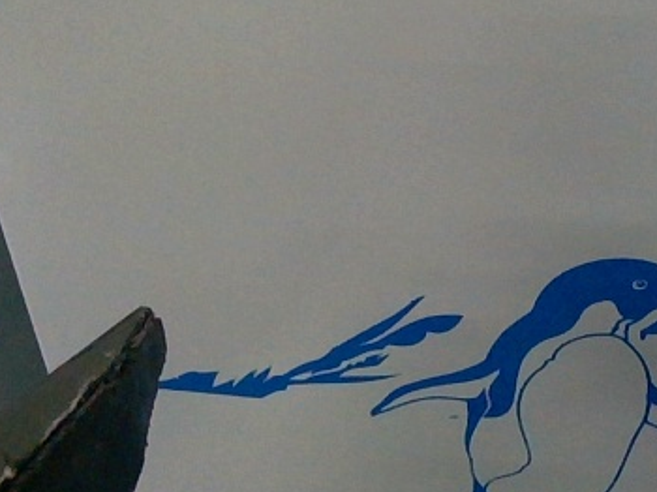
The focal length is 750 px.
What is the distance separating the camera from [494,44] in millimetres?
198

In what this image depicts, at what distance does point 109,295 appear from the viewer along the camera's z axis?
26.9cm

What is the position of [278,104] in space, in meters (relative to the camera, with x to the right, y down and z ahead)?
(-0.014, -0.042, 0.220)

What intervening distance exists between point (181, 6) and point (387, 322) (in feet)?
0.395

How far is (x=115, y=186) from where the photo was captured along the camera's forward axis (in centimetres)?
24.7

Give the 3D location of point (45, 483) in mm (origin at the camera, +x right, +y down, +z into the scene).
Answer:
(-27, 23, 76)

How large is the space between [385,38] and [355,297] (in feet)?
0.294

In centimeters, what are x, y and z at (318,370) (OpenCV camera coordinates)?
(-0.3, 4.4, 27.2)

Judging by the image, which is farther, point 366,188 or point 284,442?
point 284,442

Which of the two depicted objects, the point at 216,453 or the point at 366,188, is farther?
the point at 216,453

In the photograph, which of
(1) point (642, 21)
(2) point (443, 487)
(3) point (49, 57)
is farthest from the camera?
(2) point (443, 487)

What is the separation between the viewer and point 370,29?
0.202 metres

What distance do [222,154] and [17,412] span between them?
6.25 inches

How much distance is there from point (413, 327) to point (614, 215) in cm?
7.7

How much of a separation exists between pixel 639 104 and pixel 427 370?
11.5 cm

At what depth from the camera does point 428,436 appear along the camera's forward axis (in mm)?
280

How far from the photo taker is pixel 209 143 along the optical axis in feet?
0.759

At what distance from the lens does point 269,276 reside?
25.4 cm

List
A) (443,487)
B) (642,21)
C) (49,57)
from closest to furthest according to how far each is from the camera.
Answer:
(642,21) → (49,57) → (443,487)

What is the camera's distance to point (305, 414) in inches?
11.16

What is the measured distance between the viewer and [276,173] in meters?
0.232

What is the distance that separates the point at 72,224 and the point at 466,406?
0.150 metres

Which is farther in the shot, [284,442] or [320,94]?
[284,442]
